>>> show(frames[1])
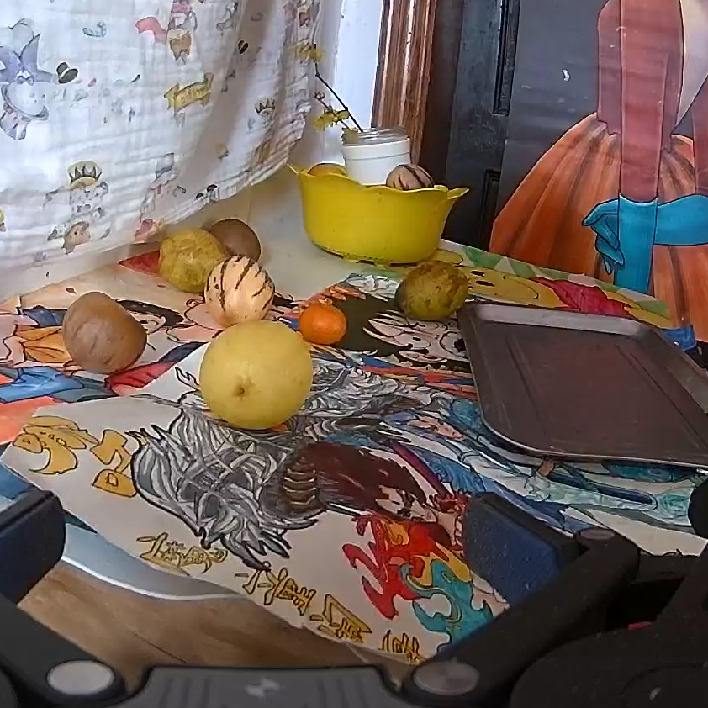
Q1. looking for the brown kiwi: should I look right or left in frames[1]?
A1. left

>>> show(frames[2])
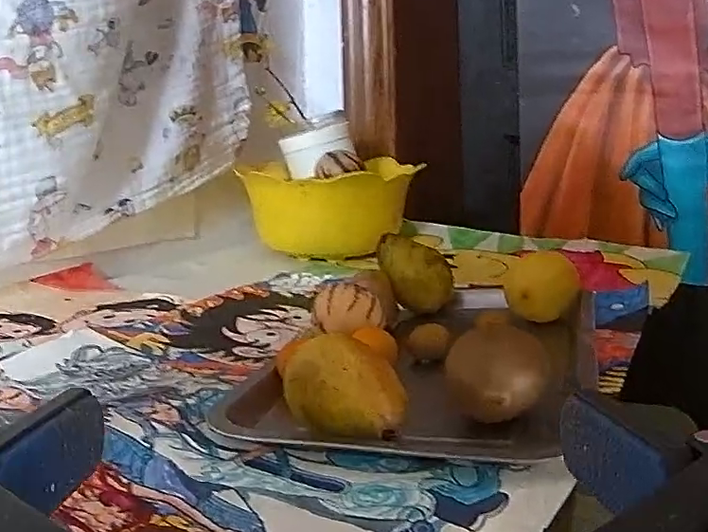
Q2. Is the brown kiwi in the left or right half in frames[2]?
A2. right

